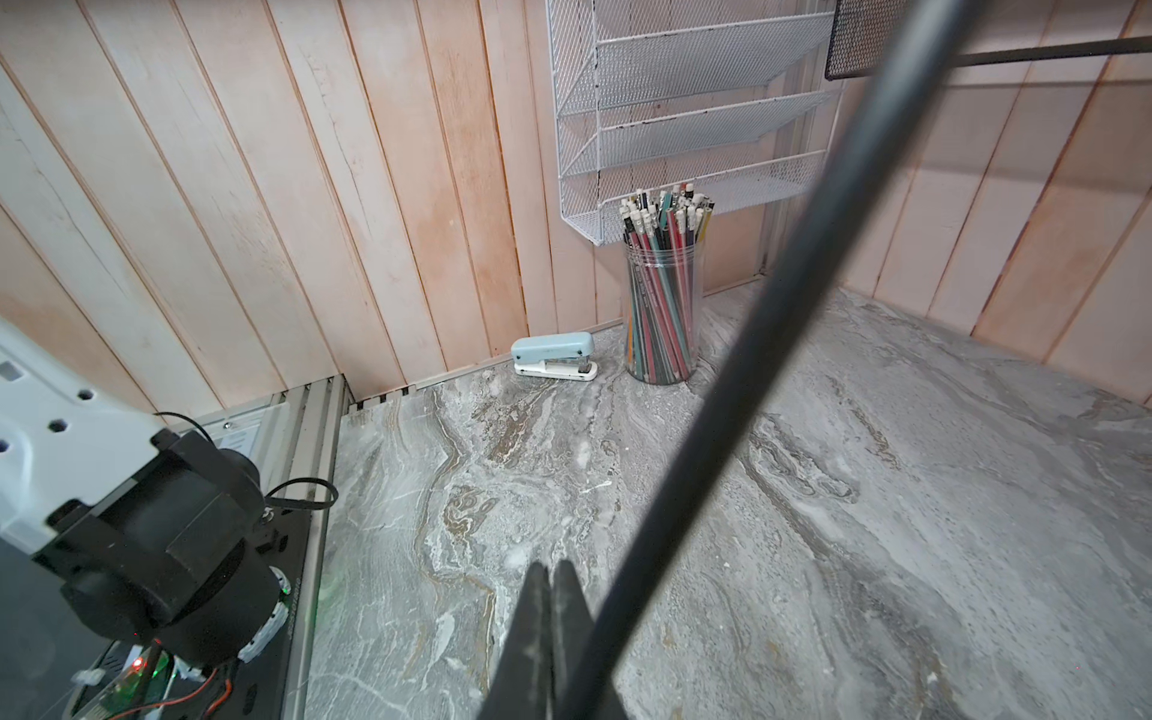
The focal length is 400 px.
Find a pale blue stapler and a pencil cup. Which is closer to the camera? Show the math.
Pale blue stapler: pixel (549, 356), depth: about 48.1 cm
Pencil cup: pixel (666, 273), depth: about 39.9 cm
Comparison: 39.9 < 48.1
Closer to the camera: pencil cup
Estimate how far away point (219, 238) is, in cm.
45.8
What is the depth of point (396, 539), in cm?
34.4
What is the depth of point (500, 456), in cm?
40.6
